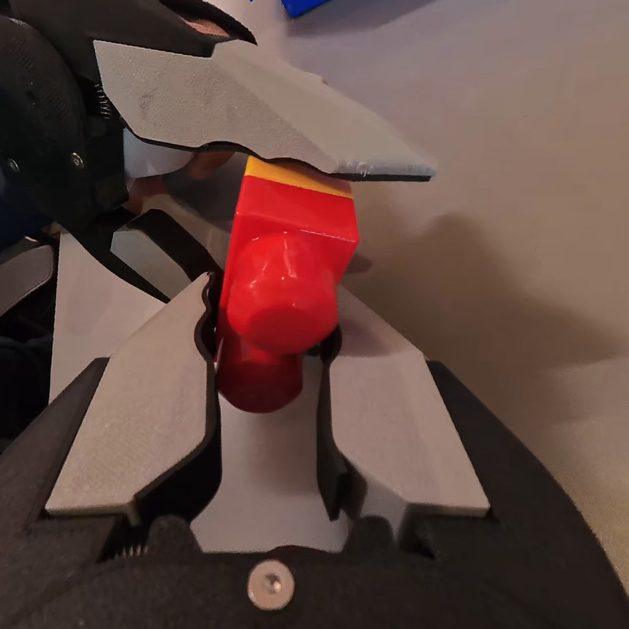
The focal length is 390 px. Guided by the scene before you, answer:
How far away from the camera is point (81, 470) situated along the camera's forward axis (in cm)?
6.3

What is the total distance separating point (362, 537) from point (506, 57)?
239 mm

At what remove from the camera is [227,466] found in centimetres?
18.9

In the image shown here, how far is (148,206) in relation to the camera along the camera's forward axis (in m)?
0.169

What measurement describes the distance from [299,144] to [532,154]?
13.6cm

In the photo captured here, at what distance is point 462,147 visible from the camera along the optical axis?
20.3cm

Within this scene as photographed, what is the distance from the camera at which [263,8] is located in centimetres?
29.6

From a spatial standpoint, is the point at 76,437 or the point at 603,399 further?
the point at 603,399

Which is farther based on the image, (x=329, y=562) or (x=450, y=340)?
(x=450, y=340)

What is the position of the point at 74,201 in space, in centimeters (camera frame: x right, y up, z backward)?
(-9.8, 4.6, -14.7)

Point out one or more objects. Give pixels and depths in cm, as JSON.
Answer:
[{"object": "counter", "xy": [559, 153], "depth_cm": 18.6}]

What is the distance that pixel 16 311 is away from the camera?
0.491 metres

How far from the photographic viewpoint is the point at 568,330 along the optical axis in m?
0.163

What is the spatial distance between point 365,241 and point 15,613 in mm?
186

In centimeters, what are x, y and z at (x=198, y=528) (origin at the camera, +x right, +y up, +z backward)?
(-5.8, -10.3, -18.3)

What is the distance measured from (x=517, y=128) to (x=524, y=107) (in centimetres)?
1.2

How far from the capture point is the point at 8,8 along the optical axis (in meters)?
0.116
